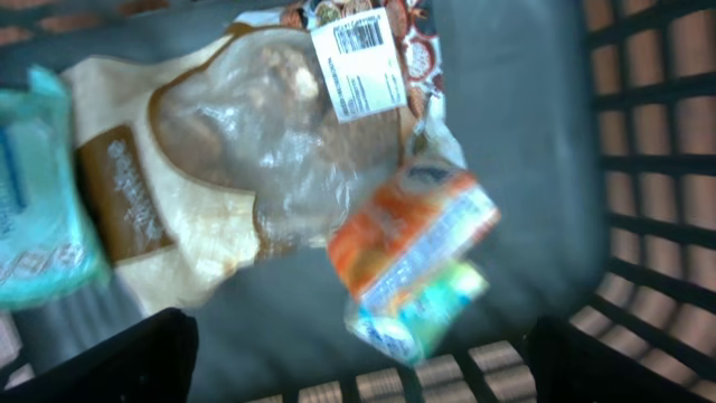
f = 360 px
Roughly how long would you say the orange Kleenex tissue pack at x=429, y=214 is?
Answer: 7.1 centimetres
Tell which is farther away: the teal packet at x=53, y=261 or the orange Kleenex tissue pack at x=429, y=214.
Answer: the teal packet
